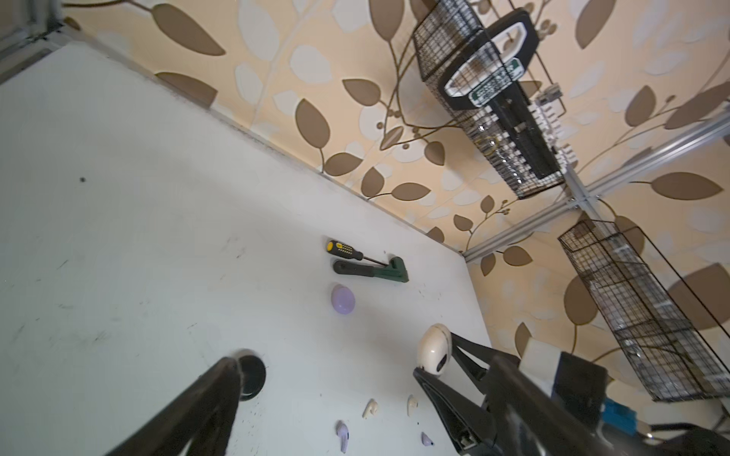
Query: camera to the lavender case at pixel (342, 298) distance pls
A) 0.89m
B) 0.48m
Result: B
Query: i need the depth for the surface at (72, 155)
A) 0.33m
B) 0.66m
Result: A
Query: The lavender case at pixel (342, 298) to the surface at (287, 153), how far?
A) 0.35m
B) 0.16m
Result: A
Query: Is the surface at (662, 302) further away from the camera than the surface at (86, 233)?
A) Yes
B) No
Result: A
